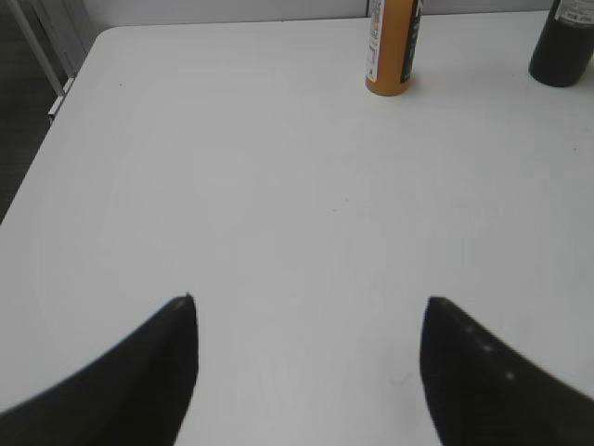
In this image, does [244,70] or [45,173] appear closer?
[45,173]

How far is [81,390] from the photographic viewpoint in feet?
0.249

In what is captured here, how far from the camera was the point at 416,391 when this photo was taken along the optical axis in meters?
0.310

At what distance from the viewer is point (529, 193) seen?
0.425m

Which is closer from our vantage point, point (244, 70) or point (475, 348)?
point (475, 348)

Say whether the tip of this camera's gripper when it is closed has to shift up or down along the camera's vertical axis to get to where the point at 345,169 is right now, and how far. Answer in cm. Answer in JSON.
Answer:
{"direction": "up", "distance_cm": 7.0}

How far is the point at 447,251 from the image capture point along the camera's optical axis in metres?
0.383

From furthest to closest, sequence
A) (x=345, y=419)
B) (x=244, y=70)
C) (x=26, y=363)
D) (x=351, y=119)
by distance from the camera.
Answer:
(x=244, y=70)
(x=351, y=119)
(x=26, y=363)
(x=345, y=419)

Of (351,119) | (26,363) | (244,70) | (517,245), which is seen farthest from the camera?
(244,70)

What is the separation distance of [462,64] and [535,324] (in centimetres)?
34.9

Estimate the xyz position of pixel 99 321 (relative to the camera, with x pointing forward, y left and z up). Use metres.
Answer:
(0.352, 0.151, -0.087)

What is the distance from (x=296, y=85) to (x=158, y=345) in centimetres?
48.9

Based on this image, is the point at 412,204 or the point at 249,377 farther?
the point at 412,204

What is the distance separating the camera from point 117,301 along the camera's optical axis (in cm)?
36.3

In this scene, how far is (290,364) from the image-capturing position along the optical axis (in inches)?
12.79

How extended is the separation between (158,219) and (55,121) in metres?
0.205

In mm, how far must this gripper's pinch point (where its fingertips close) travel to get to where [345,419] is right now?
210

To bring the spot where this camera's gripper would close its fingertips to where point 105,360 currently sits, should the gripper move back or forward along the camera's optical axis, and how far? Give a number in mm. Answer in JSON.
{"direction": "back", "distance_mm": 34}

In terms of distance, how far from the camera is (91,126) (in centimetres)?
50.7

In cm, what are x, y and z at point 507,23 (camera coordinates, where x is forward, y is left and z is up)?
(62.6, -28.6, 25.0)

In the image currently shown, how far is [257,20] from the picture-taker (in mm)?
652

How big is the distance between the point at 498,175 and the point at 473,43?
24.3 centimetres

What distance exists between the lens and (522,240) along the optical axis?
1.278 feet

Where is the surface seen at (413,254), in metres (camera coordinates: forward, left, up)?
(0.382, -0.097, -0.039)

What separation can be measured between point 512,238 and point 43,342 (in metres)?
0.382

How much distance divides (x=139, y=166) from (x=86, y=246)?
0.101 meters

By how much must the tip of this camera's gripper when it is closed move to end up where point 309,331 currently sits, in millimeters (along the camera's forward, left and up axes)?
(220, -7, -60)
